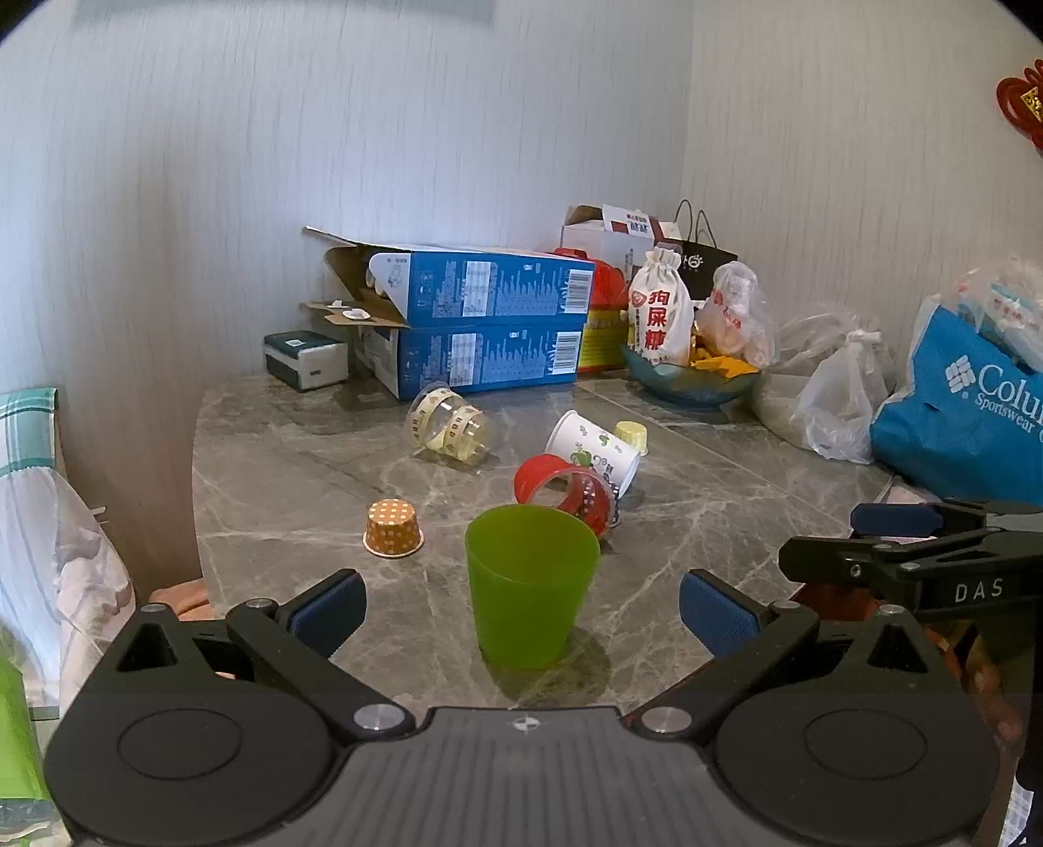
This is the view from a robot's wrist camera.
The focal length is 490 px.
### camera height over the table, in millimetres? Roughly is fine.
244

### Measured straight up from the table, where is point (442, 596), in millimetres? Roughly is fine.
0

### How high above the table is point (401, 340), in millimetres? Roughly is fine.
90

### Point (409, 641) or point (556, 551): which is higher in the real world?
point (556, 551)

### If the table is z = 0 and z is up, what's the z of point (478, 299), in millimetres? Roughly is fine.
142

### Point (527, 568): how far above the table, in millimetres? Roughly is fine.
53

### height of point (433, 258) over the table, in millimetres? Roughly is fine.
200

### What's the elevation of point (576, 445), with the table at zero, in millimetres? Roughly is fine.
51

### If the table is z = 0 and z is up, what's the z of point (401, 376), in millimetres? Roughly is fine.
37

